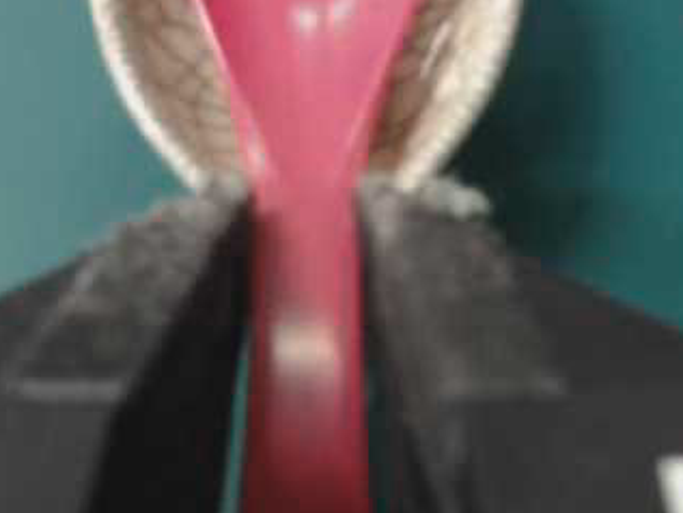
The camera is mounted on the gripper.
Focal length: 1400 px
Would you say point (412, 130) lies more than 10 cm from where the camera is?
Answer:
yes
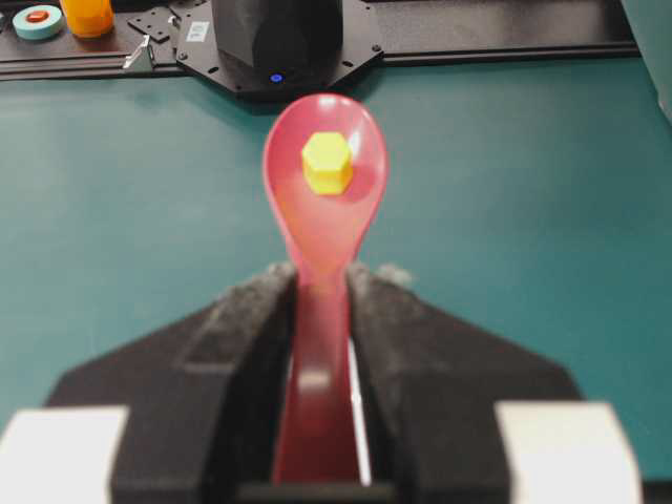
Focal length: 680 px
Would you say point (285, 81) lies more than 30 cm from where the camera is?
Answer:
yes
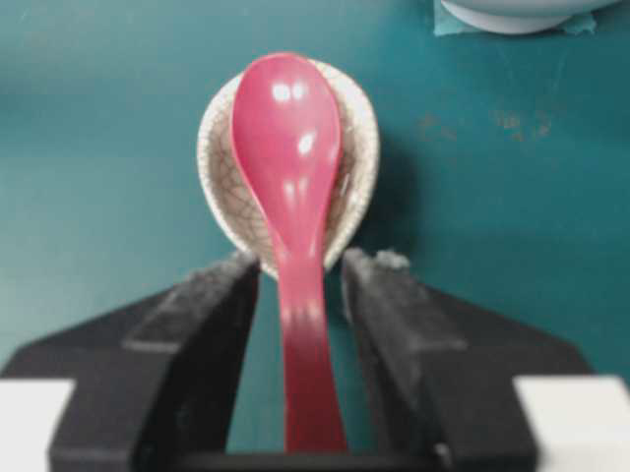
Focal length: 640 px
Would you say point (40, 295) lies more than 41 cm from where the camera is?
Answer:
no
